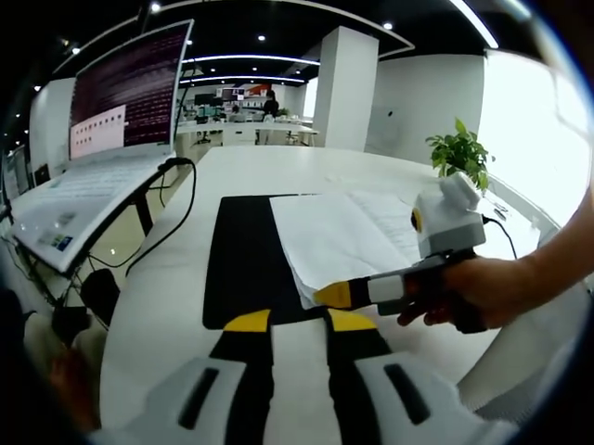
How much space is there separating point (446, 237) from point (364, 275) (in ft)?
0.46

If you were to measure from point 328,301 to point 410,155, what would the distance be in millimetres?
3204

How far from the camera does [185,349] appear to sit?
0.14 m

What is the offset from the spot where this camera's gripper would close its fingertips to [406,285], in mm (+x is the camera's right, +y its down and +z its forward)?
(89, -5, 28)

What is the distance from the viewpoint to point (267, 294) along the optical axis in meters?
0.22

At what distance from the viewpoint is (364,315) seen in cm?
20.4

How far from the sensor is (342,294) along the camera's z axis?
0.572 feet

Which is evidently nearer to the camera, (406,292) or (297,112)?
(406,292)

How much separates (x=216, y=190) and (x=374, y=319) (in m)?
0.44

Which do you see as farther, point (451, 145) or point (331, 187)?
point (451, 145)

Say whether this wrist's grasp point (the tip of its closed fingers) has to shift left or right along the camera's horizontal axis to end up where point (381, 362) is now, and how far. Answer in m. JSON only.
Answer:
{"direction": "right", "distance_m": 0.026}

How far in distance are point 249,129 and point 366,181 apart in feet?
6.38

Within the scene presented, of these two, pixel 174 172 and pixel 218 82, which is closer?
pixel 174 172

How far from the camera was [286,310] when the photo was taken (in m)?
0.20

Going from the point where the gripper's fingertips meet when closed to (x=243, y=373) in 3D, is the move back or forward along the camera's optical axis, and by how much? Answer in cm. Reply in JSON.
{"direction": "back", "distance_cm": 5.9}

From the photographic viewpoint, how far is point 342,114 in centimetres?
256.3

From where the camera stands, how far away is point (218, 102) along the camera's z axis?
4.19 m

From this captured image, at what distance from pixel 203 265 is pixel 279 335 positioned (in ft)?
0.47

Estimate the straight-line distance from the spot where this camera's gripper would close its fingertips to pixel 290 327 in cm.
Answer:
9.0

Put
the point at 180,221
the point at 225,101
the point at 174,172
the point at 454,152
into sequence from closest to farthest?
the point at 180,221 → the point at 454,152 → the point at 174,172 → the point at 225,101

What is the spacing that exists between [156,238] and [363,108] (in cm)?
319.4

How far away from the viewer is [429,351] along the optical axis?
153 mm

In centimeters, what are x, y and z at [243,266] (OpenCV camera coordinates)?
(-7.6, 6.0, 25.5)

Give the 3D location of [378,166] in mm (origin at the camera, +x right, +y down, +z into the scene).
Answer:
(393, -279, 888)

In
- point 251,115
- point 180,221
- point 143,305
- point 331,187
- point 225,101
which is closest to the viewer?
point 143,305

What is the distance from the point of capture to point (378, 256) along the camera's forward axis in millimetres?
287

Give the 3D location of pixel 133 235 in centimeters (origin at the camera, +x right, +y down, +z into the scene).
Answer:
(-154.1, 12.4, 132.8)
